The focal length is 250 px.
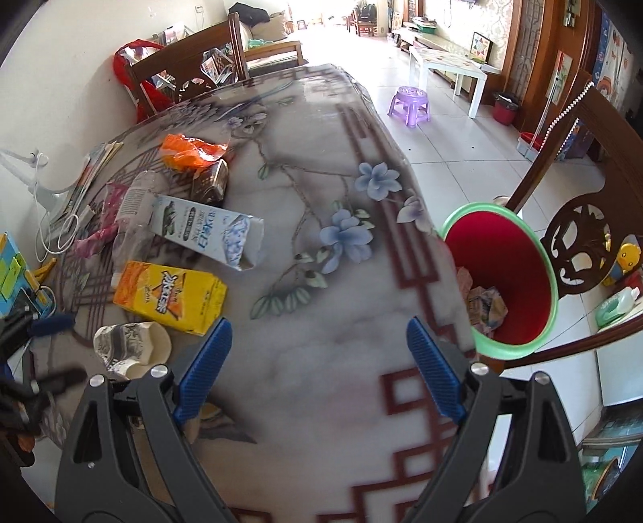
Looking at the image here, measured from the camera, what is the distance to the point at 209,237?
225 millimetres

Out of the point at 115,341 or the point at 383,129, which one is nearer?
the point at 115,341

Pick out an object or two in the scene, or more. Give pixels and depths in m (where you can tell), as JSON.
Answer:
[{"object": "cup", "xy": [129, 346], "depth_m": 0.187}, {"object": "purple stool", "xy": [410, 105], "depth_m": 1.432}, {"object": "carved wooden chair", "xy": [583, 241]}, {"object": "red bin", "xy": [502, 278], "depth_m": 0.402}]

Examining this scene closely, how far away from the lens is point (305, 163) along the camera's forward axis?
0.317 metres

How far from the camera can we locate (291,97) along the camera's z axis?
0.430 metres

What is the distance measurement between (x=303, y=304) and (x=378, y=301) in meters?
0.068

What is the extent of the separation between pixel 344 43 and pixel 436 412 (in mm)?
4406

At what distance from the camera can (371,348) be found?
0.196 metres

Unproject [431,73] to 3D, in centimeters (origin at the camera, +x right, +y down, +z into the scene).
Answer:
(130.1, -207.6, 208.7)

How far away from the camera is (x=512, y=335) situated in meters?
0.334

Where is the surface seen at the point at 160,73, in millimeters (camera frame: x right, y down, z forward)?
(-710, -798, 713)

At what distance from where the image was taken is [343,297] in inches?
8.76

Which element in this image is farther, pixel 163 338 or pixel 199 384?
pixel 163 338

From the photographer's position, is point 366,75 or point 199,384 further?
point 366,75

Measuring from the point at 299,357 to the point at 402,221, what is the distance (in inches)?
6.76

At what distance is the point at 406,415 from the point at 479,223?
1.107ft

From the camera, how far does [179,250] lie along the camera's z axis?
27.3cm

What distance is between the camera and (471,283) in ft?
1.509
